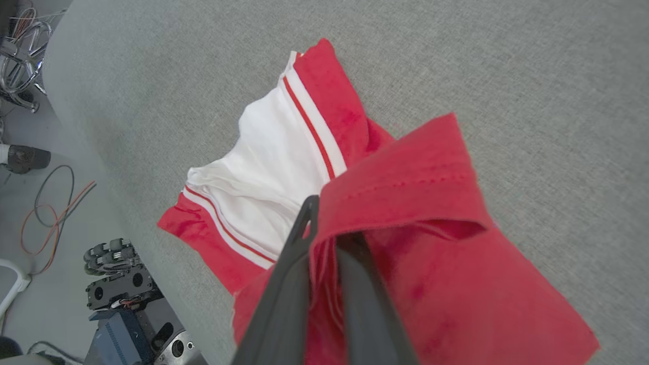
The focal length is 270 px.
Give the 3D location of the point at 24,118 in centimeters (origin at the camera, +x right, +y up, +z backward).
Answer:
(-132.1, 27.9, -108.3)

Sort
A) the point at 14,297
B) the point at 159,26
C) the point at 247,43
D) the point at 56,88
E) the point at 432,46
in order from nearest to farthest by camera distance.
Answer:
1. the point at 432,46
2. the point at 247,43
3. the point at 159,26
4. the point at 56,88
5. the point at 14,297

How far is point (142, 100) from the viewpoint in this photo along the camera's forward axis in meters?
0.28

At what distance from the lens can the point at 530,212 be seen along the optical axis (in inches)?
6.15

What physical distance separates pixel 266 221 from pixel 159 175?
142 mm

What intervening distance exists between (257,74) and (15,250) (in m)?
1.42

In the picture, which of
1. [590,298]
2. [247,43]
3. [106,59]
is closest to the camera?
[590,298]

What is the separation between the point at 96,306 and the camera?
0.52 meters

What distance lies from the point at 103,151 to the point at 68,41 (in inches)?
8.10

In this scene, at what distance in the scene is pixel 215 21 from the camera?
0.26 m

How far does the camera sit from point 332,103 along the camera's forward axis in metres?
0.18

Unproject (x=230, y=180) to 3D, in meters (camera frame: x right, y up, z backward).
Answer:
(-0.070, 0.001, -0.199)

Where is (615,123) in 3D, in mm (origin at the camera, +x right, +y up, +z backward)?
(166, 33, -152)

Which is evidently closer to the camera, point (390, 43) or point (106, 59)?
point (390, 43)

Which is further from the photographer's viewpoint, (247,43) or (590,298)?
(247,43)

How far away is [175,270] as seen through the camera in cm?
24.2

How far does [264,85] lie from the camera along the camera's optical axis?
0.22 meters

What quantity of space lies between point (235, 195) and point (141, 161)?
0.485 ft

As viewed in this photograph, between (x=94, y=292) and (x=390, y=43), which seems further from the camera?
(x=94, y=292)

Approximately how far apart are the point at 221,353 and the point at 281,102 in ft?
0.67

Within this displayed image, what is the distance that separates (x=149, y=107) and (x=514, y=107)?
318 mm

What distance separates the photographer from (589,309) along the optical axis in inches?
5.58

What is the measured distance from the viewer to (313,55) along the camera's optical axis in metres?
0.19
